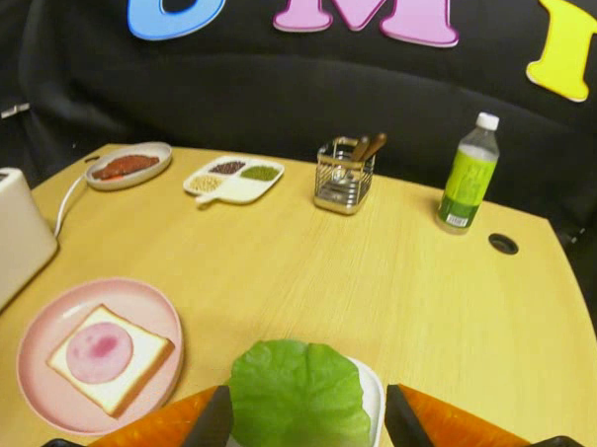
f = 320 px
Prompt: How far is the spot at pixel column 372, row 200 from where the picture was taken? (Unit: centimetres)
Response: Around 54.2 cm.

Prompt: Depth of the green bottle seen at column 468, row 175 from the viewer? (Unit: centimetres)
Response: Around 41.3 cm.

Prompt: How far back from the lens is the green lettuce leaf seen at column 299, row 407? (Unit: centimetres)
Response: Around 22.6 cm.

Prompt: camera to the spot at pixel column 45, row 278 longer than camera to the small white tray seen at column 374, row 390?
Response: Yes.

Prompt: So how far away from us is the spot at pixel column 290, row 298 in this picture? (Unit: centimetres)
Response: Around 35.5 cm.

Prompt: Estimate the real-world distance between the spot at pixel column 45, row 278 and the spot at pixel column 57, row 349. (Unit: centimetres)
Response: Around 18.6 cm.

